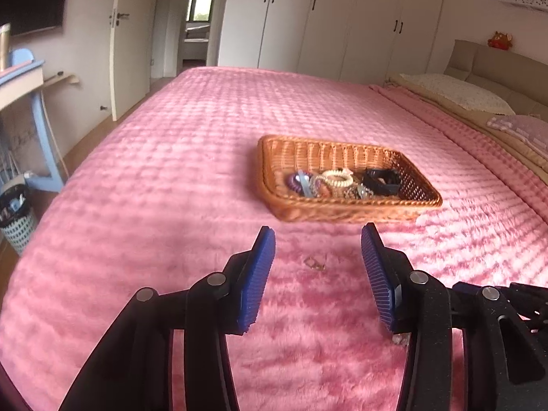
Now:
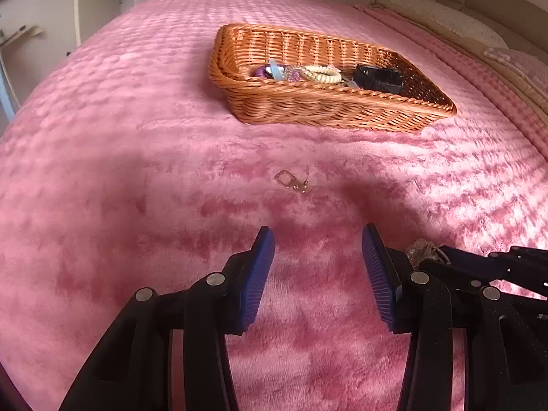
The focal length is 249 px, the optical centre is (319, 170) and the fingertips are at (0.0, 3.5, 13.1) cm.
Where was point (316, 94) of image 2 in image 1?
[333, 206]
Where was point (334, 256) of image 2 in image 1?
[341, 311]
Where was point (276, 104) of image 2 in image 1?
[305, 211]
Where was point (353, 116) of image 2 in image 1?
[360, 215]
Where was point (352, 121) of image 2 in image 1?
[360, 218]
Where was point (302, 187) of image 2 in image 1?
[321, 268]
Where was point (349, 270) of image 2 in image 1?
[349, 320]
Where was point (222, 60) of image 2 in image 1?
[266, 178]
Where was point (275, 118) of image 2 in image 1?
[303, 218]
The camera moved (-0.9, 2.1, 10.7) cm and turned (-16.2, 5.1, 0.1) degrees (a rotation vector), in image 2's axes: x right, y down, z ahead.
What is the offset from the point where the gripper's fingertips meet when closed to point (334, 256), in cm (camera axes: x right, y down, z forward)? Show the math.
In image 1: (341, 311)
Lens distortion: too large to triangulate
Depth by eye ≈ 16.2 cm
Right of the camera ≈ 1.1 cm
Down from the camera ≈ 5.9 cm
From the fingertips = (right, down, depth) − fingertips = (1.1, 5.9, 16.2) − (0.0, 3.5, 13.1) = (1.1, 2.4, 3.1) cm
Between the fingers? no
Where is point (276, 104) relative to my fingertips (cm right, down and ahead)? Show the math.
In image 1: (305, 211)
Lens distortion: too large to triangulate
Depth by eye ≈ 21.5 cm
Right of the camera ≈ -3.8 cm
Down from the camera ≈ -5.9 cm
From the fingertips = (right, down, depth) − fingertips = (-3.8, -5.9, 21.5) − (0.0, 3.5, 13.1) = (-3.8, -9.4, 8.4) cm
Between the fingers? no
